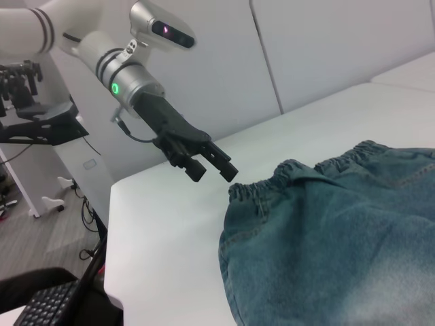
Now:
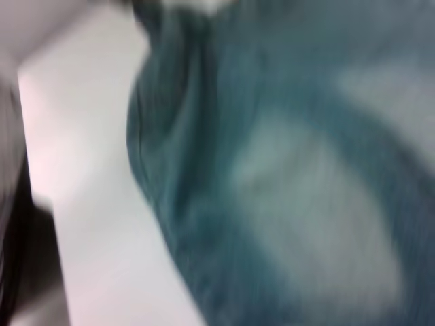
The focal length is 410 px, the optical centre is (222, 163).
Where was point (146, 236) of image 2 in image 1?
out of view
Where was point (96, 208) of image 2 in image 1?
[175, 294]
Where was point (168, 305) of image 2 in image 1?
out of view
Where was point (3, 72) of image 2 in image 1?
[107, 150]
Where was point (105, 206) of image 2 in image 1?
[185, 294]
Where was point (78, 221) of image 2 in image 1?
[153, 304]
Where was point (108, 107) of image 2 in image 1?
[201, 198]
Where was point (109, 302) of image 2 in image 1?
out of view
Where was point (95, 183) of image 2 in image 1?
[177, 267]
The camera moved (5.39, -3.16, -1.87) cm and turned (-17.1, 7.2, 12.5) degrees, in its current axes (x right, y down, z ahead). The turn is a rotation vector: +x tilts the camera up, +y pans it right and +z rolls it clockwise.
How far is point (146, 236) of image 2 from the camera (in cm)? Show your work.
Same point in image 1: out of view, so can't triangulate
Depth by eye: about 39.9 cm
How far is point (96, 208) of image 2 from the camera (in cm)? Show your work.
Same point in image 1: (175, 294)
Lens distortion: small
Without the rotation = (175, 294) rotated by (17.1, -7.2, -12.5) degrees = (141, 182)
Disparity in x = 141 - 96 = 45 px
Pixels from centre = 141 - 222 = -81 px
Depth = (focal length * move right - pixels from centre * move ahead) / disparity = (410 * 5.39 - (-81) * (-1.87)) / 45 = (2209.9 - 151.47) / 45 = 2058.43 / 45 = 45.7 cm
